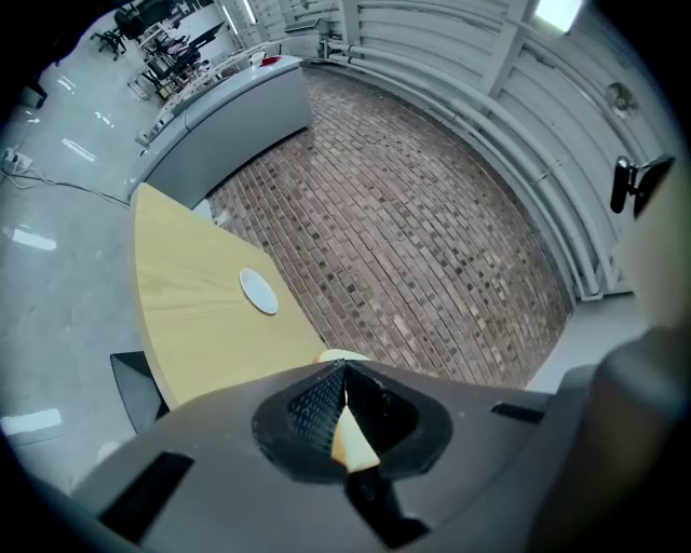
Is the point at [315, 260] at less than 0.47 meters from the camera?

no

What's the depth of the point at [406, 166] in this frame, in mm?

1020 millimeters

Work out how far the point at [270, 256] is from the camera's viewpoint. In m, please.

0.993 meters

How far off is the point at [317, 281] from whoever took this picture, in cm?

93.9 centimeters

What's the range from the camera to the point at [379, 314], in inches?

34.6 inches

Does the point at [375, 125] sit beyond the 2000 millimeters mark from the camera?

no

